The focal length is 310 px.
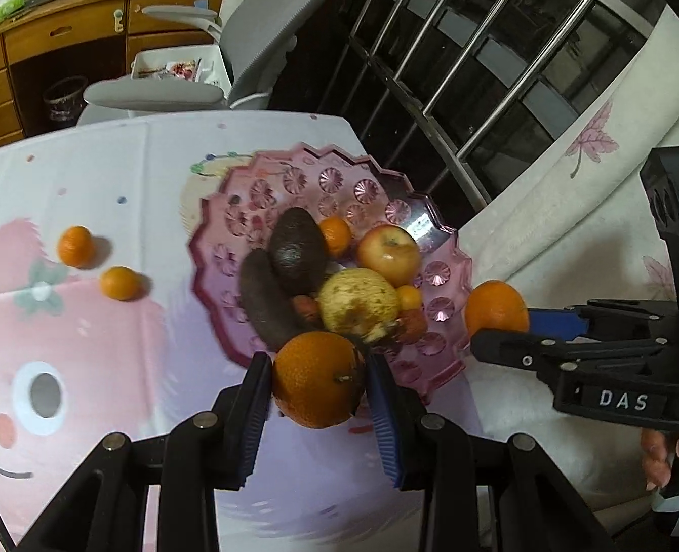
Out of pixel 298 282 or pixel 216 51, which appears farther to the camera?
pixel 216 51

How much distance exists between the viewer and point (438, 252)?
34.3 centimetres

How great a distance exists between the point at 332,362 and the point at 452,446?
55 mm

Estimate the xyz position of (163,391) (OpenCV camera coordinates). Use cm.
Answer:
(-14.6, 9.7, 21.9)

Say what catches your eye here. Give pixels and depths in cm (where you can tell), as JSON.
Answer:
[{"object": "pink glass plate", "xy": [331, 179]}, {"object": "grey office chair", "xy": [266, 32], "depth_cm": 43.0}, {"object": "metal-barred window", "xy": [493, 42]}, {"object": "wooden desk", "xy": [63, 42]}, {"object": "leaf-print curtain", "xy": [569, 184], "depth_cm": 18.9}]

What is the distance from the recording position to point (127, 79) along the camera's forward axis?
0.33 m

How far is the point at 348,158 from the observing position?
0.33m

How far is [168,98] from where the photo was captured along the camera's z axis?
36.2cm

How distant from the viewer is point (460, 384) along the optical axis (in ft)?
1.09

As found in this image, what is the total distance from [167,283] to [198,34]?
1.00 meters

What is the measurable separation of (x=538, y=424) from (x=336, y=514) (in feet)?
0.73

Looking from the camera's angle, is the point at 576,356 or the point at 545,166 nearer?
the point at 576,356

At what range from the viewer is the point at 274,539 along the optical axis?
191 mm

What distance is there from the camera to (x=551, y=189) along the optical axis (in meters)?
0.21

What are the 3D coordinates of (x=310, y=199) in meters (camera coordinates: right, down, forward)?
(-0.031, -0.084, 0.334)

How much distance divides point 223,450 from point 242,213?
24.0 centimetres

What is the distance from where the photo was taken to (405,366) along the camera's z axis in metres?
0.27

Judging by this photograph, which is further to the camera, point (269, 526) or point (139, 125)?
point (139, 125)
